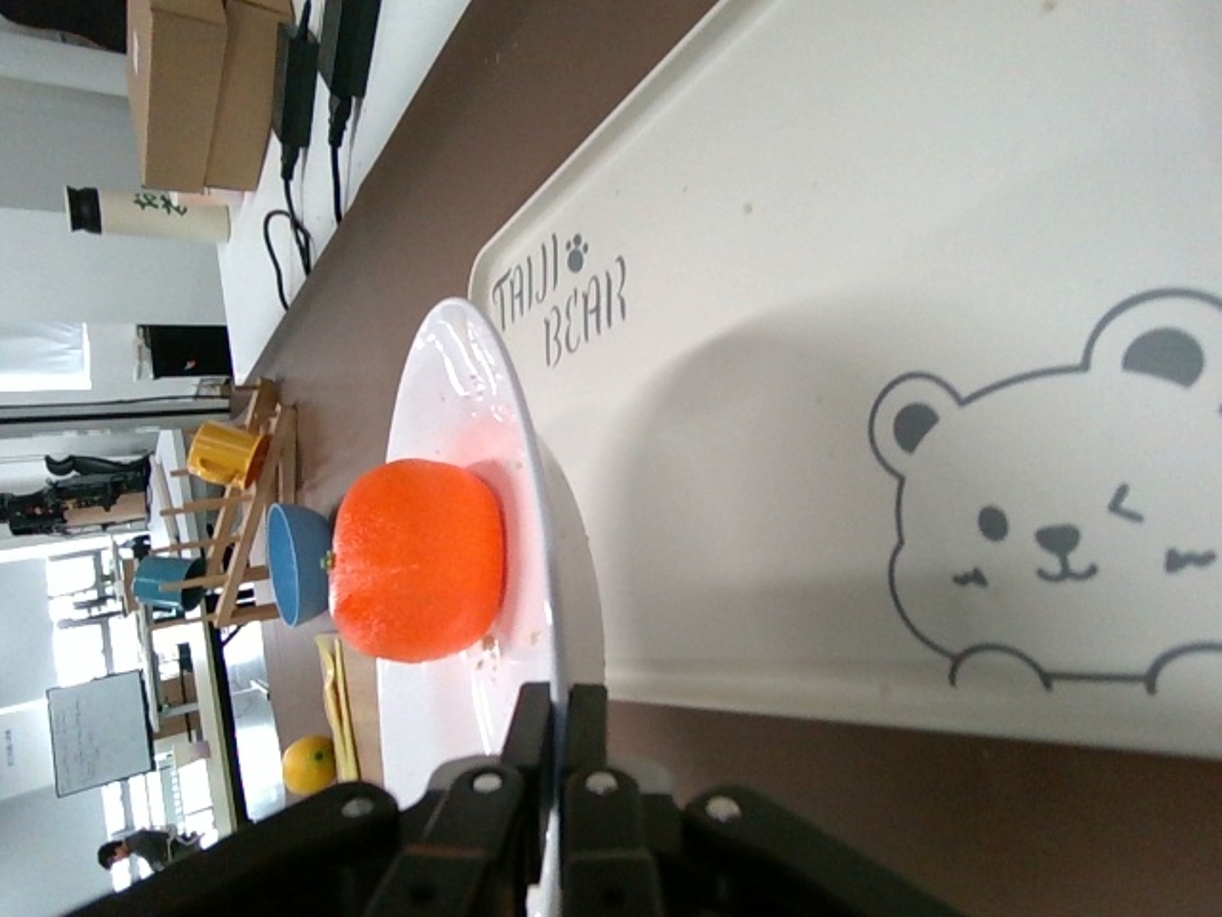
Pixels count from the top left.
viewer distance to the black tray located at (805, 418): black tray not visible
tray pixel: (860, 287)
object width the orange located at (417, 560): 57 millimetres
